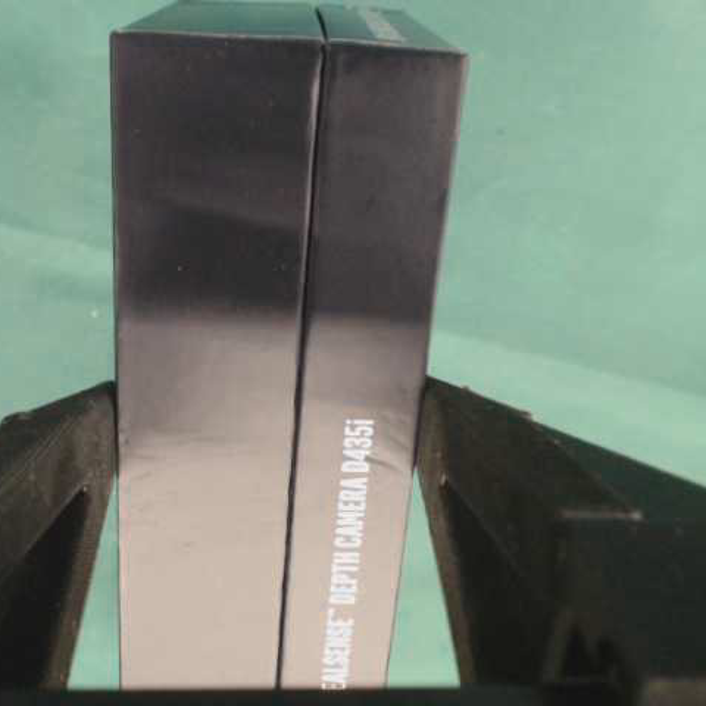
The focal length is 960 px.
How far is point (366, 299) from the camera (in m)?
0.145
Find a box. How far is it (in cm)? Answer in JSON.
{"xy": [391, 87], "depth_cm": 12.9}
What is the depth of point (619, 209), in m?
0.318
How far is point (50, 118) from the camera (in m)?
0.316
